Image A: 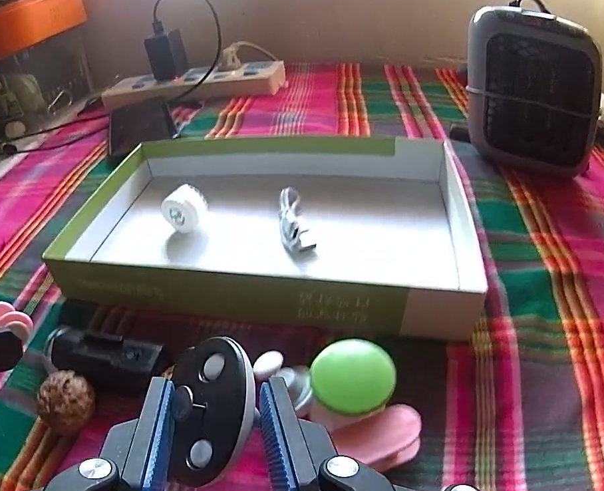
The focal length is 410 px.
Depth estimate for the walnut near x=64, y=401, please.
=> About 14.9 cm
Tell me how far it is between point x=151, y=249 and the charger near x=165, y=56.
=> About 34.8 cm
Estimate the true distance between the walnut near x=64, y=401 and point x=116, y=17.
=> About 66.3 cm
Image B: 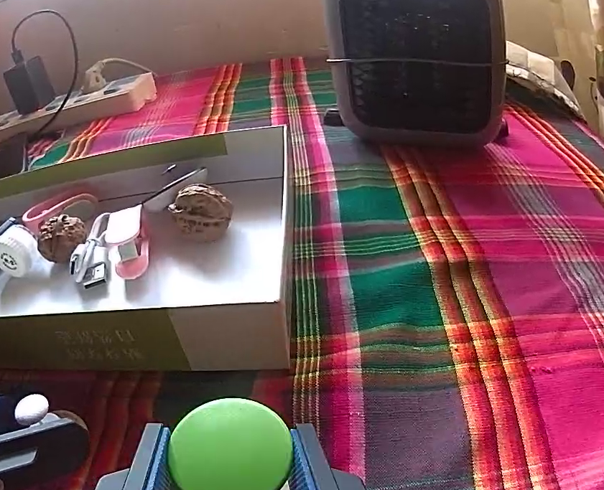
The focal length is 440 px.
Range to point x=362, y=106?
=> About 28.4 cm
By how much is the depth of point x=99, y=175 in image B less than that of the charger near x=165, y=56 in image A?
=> 21.7 cm
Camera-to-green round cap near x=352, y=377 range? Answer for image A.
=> About 14.8 cm
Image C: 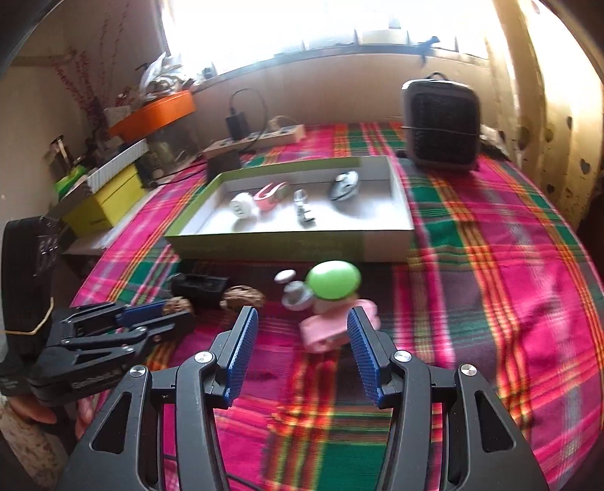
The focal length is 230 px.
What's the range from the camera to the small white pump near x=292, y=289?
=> About 16.2 cm
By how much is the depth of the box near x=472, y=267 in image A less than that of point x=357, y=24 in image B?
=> 6.1 cm
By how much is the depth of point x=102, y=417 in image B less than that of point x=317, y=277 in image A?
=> 3.6 cm
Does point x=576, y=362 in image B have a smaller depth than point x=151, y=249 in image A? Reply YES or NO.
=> YES
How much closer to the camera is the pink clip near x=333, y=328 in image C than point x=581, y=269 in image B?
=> 6.0 cm
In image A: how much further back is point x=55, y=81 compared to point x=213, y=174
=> About 22.3 cm
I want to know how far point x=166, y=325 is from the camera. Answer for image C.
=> About 14.7 cm
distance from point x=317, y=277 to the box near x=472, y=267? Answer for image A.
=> About 8.0 cm
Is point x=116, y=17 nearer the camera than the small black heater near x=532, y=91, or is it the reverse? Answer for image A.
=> The small black heater near x=532, y=91
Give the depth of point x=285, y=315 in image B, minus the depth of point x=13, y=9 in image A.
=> -25.2 cm
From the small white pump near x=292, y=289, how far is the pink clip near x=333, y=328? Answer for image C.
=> About 4.3 cm
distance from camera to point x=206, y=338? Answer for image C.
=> About 16.6 cm
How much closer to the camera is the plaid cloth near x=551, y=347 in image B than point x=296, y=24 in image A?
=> 41.3 cm
